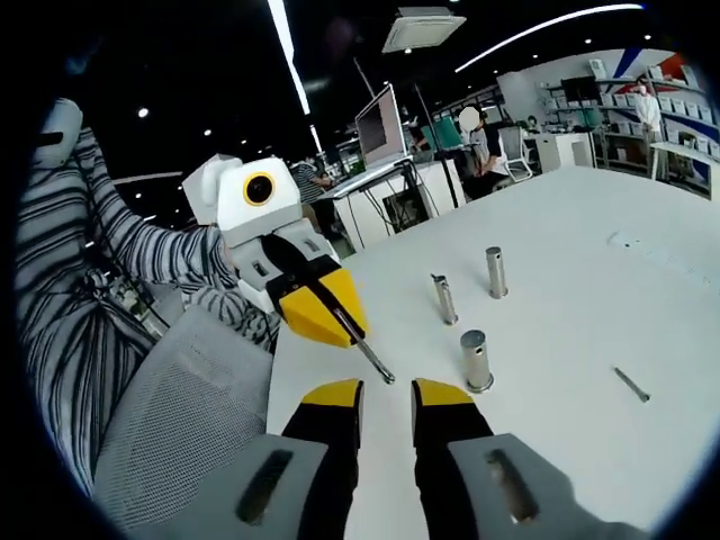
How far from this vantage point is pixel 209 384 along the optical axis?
231 mm

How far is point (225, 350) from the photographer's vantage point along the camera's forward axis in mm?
294

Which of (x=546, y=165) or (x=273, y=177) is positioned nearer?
(x=273, y=177)

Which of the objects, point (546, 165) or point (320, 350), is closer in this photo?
point (320, 350)

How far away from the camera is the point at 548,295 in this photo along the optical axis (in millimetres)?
234

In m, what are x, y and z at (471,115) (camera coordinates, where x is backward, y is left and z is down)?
(-1.895, -1.006, -1.651)

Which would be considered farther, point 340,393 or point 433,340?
point 433,340

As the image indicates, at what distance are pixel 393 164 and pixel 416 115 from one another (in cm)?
151.0

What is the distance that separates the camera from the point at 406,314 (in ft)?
1.056

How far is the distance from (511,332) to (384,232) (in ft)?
6.575

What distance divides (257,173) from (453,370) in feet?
0.815

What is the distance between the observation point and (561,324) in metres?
0.191

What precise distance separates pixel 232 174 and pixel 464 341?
0.216 meters

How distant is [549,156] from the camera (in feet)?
7.727

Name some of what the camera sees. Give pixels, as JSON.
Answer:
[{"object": "held cotter pin", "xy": [374, 360]}]

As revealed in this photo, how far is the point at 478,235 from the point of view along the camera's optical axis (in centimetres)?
44.1

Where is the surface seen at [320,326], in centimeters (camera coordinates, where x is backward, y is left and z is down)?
(-12.9, 3.0, 2.9)

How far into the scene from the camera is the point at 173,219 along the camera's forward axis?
3.752m
